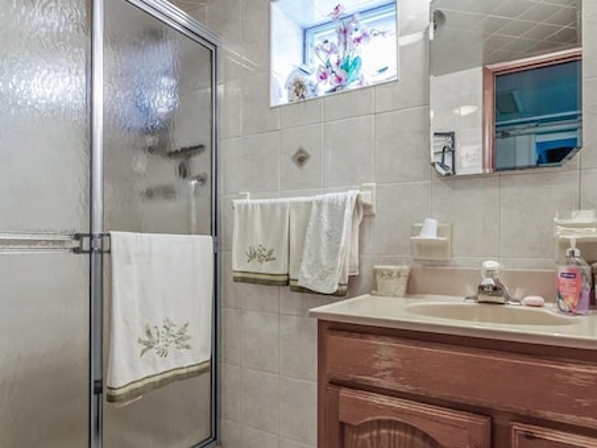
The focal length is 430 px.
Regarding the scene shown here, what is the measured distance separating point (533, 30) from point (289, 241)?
1.02 m

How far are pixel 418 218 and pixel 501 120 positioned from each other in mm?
388

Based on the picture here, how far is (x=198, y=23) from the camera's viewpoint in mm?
1863

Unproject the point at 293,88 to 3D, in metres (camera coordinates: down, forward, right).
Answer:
(-0.55, 1.80, -0.02)

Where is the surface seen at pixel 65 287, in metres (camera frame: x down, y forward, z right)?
(0.20, 1.32, -0.73)

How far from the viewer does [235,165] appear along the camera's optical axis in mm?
1912

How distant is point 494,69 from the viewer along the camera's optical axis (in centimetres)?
139

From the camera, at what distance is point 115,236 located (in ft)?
4.51

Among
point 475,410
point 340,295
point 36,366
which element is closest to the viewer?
point 475,410

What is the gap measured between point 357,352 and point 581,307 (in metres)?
0.60

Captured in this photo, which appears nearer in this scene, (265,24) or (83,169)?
(83,169)

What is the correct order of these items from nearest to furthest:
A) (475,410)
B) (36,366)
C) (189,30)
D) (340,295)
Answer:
(475,410) → (36,366) → (340,295) → (189,30)

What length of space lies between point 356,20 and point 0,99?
4.33 feet

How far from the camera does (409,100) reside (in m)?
1.53

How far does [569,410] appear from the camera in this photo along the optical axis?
32.0 inches

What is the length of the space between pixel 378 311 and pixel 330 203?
0.54 meters

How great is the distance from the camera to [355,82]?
1.73m

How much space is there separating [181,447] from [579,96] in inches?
74.1

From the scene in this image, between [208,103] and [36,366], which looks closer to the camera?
[36,366]

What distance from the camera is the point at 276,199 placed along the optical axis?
174cm

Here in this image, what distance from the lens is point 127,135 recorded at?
153 centimetres

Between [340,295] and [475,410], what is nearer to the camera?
[475,410]

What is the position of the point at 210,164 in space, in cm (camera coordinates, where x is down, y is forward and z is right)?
(-26, 192, -39)
